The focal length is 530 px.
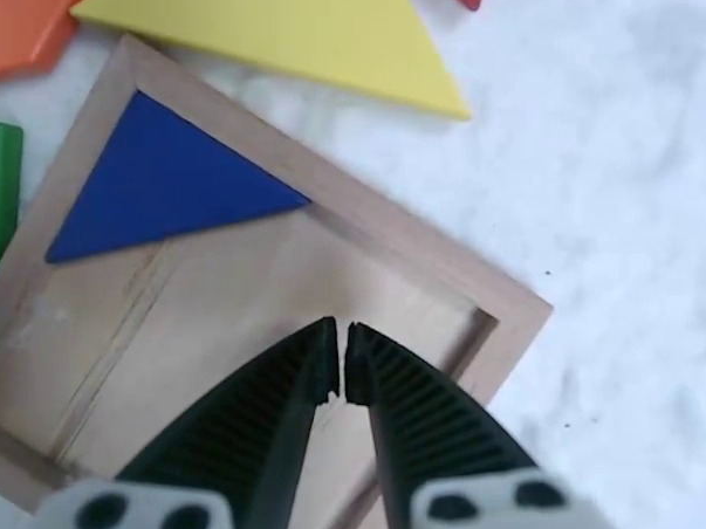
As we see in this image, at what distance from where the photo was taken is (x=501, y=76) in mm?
130

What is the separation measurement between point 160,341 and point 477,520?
0.099m

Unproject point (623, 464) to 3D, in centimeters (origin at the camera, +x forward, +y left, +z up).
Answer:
(14.5, -7.2, -5.3)

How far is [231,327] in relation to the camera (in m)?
0.141

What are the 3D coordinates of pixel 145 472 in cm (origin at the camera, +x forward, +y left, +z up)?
(8.1, 3.1, -3.1)

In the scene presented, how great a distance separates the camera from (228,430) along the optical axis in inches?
3.58

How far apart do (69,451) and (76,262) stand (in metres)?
0.053

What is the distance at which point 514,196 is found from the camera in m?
0.135

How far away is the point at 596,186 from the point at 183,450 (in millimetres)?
112

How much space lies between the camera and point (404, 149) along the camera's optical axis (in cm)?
13.4

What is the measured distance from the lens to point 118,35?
13.2 centimetres

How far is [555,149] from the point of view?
0.133 meters

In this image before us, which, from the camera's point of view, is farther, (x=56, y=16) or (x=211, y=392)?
(x=56, y=16)

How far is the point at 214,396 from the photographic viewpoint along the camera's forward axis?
0.099m

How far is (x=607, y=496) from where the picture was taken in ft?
0.482

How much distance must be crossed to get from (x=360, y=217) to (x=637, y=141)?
71 millimetres

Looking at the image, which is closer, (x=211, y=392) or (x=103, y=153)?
(x=211, y=392)

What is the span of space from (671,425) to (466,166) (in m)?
0.088

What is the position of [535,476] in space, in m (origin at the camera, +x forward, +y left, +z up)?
(0.078, -0.026, -0.031)

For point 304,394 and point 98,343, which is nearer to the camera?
point 304,394

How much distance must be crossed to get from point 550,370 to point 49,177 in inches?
5.42
